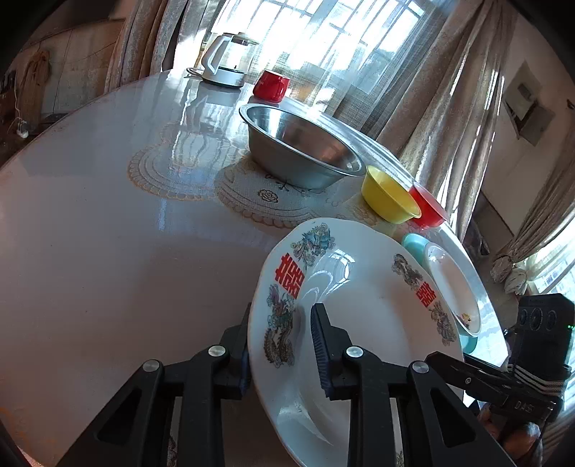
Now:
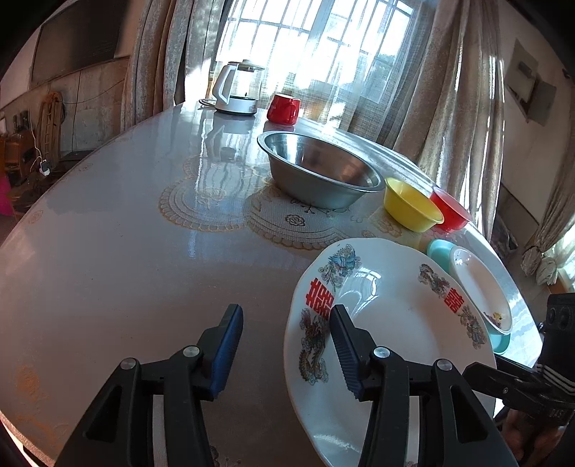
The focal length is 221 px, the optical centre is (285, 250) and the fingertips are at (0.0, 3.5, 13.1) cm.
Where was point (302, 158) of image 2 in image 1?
[282, 134]
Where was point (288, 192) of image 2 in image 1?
[264, 166]
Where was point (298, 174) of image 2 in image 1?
[277, 148]
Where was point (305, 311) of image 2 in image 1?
[274, 286]
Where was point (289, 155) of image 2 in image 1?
[270, 129]
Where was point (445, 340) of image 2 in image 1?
[415, 333]
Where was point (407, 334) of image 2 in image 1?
[377, 323]
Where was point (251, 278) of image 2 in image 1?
[216, 252]
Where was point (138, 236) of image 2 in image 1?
[103, 200]
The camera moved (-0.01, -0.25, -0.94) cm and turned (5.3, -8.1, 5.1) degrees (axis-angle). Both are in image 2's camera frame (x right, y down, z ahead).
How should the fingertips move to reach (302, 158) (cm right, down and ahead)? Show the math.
Match in image 1: (282, 134)
Lens distortion: too large to triangulate
Estimated depth ~ 30.8 cm
Right of the camera ~ 2.4 cm
Down from the camera ~ -13.6 cm
From the fingertips = (right, down, depth) - fingertips = (2.4, -13.6, 30.8) - (0.0, 3.5, 13.1) = (2.4, -17.1, 17.7) cm
Between the fingers? no
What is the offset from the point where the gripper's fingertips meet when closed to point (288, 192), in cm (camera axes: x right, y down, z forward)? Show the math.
Match in image 1: (264, 166)
Lens distortion: small
Corrected for the turn = (264, 166) rotated by (-5.3, 8.1, -5.1) degrees = (289, 190)
Shift in y = 190 - 192 = -2 px, too small to triangulate
Estimated depth ~ 25.7 cm
Right of the camera ~ 0.3 cm
Down from the camera ~ -6.9 cm
From the fingertips = (right, down, depth) - fingertips = (0.3, -6.9, 25.7) - (0.0, 3.5, 13.1) = (0.3, -10.4, 12.6) cm
Between the fingers? no
